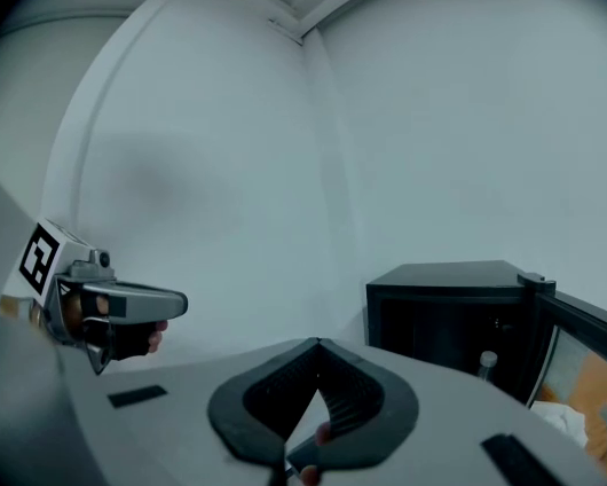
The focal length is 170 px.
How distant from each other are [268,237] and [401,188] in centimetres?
54.9

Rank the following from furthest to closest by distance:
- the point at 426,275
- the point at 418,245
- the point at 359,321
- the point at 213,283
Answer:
1. the point at 359,321
2. the point at 418,245
3. the point at 213,283
4. the point at 426,275

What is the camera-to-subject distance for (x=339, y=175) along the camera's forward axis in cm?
76.6

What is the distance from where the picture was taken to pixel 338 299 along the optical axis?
784 millimetres

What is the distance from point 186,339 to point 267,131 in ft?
2.582

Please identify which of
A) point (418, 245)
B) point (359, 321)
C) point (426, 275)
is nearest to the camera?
point (426, 275)

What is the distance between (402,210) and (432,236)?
0.155m

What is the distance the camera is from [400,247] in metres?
0.629

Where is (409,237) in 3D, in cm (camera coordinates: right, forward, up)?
(41.1, 60.2, 2.5)

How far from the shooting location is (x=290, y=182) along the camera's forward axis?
70.9 centimetres

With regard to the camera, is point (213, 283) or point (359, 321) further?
point (359, 321)

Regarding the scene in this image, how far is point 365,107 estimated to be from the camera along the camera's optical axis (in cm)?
68.4

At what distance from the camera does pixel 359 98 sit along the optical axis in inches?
27.62

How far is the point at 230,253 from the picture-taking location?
522 millimetres

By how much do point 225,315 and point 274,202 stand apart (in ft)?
1.402

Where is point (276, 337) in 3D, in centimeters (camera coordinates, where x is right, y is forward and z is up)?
(-10.5, 58.5, -34.7)

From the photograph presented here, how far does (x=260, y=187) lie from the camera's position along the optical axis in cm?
61.5

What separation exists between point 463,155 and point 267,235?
764 millimetres

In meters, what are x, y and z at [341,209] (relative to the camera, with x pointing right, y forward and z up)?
(0.171, 0.764, 0.155)

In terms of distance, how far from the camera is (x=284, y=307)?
2.052 ft

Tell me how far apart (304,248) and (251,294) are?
11.27 inches

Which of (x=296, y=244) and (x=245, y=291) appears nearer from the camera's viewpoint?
(x=245, y=291)

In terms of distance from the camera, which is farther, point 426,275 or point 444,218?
point 444,218
